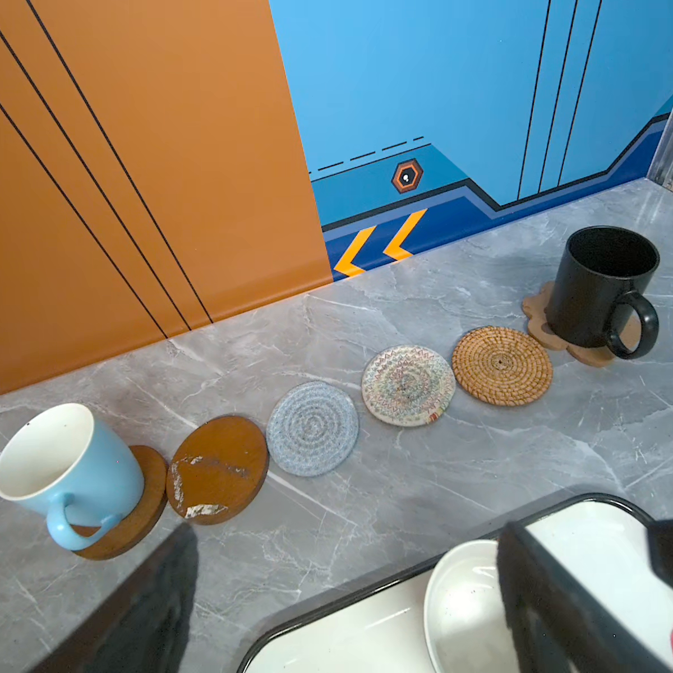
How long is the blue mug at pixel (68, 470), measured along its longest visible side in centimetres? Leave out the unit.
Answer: 11.9
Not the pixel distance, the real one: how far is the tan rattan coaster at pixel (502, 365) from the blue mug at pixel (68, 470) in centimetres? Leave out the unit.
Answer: 42.7
